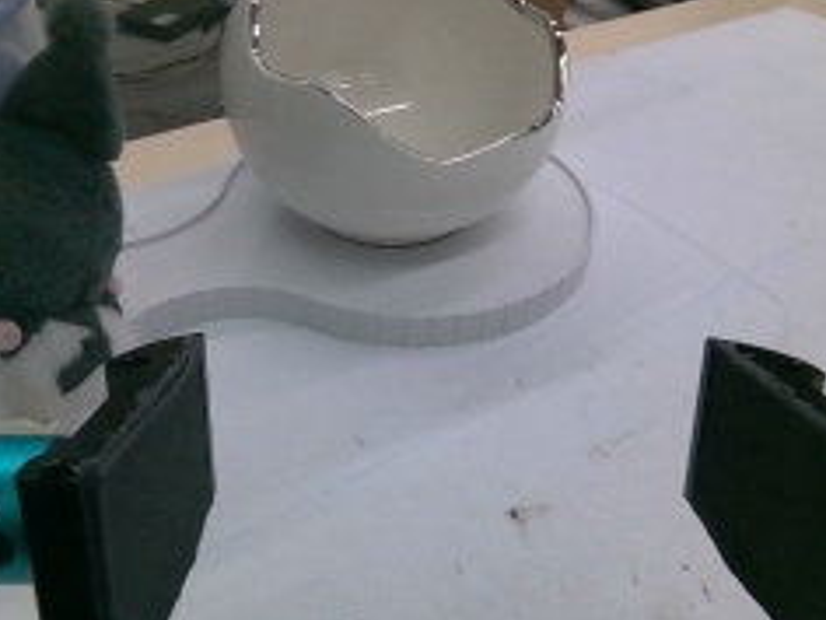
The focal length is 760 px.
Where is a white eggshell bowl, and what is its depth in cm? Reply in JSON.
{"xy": [397, 64], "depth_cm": 34.6}
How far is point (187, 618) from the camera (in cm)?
21.1
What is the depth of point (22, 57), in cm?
21.1
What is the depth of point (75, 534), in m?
0.070
